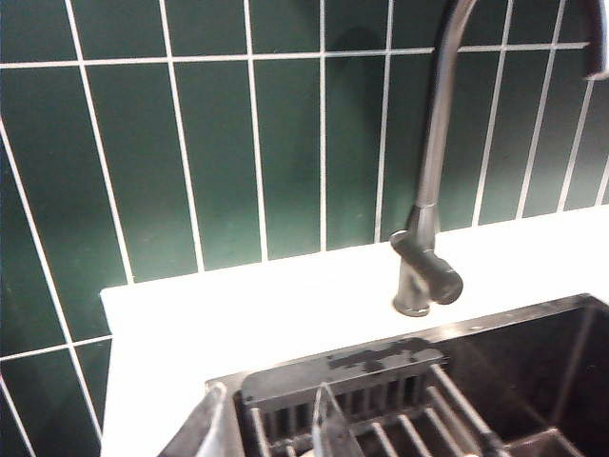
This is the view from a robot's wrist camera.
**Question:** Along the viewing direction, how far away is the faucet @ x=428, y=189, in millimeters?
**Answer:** That's 464 mm.

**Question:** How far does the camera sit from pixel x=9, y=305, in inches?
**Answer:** Roughly 17.9 in.

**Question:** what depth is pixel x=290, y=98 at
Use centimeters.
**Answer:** Around 46.3 cm.

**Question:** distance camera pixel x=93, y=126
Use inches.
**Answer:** 16.3 in or so.

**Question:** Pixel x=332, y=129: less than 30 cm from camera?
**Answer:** No

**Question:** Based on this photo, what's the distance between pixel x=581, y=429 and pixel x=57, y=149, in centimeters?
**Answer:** That's roughly 69.9 cm.

